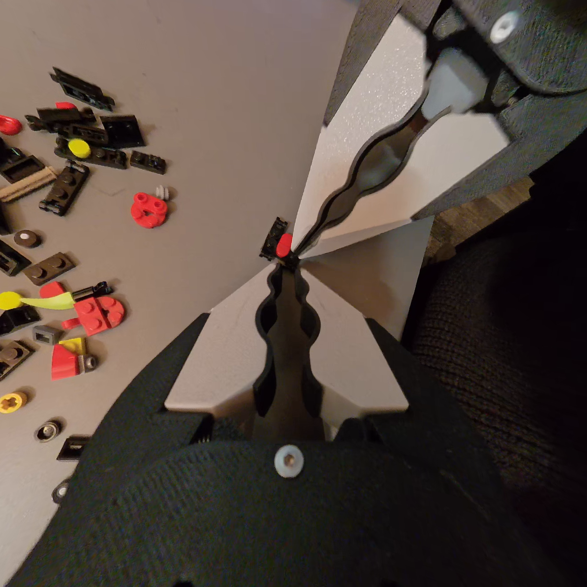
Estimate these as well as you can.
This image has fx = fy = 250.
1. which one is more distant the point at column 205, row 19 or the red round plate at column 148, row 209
The point at column 205, row 19, it's more distant.
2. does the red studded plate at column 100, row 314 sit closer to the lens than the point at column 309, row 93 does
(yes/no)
yes
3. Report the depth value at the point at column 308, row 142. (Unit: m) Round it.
It's roughly 0.18 m from the lens.
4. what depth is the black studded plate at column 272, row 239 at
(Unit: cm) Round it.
Looks like 15 cm.
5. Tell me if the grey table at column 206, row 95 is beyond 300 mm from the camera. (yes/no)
no
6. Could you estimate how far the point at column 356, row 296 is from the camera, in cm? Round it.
Approximately 17 cm.
